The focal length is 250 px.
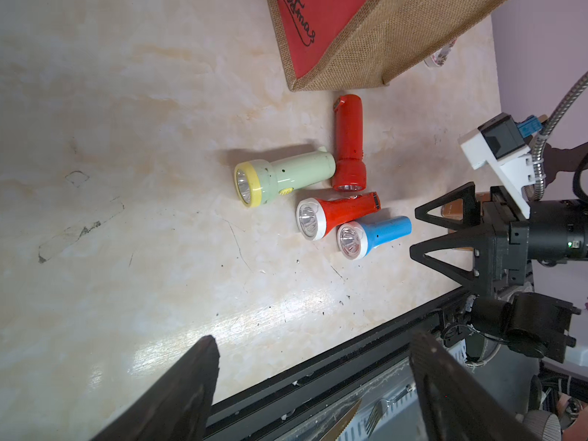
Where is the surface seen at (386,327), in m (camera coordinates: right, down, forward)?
(0.145, 0.156, 0.380)

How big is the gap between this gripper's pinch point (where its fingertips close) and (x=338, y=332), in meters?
0.27

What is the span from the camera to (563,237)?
0.21m

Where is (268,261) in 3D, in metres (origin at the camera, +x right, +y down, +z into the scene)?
(-0.029, 0.045, 0.298)

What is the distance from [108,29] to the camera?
0.23 meters

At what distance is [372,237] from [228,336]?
0.20m

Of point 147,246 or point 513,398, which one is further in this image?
point 513,398

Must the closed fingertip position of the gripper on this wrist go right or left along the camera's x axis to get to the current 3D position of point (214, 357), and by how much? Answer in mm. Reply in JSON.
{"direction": "left", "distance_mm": 38}

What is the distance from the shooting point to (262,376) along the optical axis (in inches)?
11.54

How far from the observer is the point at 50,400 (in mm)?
216

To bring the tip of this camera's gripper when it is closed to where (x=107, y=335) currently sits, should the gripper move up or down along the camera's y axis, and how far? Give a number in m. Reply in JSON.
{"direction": "down", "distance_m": 0.046}

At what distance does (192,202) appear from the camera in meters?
0.26

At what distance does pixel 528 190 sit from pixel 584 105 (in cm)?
55.9

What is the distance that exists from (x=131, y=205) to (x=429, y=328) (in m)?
0.47

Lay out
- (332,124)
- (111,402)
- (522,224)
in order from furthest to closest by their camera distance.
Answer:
1. (332,124)
2. (111,402)
3. (522,224)

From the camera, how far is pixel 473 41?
53.5cm

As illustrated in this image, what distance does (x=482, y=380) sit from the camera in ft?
1.61

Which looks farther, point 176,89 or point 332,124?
point 332,124

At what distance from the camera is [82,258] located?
224 mm

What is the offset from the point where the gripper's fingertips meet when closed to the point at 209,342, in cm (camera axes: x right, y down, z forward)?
(-3.9, -0.5, 0.0)

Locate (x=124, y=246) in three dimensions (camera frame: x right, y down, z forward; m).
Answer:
(-0.152, 0.022, 0.236)

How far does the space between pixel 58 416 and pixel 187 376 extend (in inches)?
9.01

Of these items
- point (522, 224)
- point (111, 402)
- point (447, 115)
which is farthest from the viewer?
point (447, 115)

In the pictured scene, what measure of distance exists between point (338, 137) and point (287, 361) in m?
0.27

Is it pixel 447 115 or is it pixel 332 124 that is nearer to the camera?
pixel 332 124

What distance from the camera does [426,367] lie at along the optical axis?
0.09m

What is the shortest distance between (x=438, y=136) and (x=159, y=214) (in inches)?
19.13
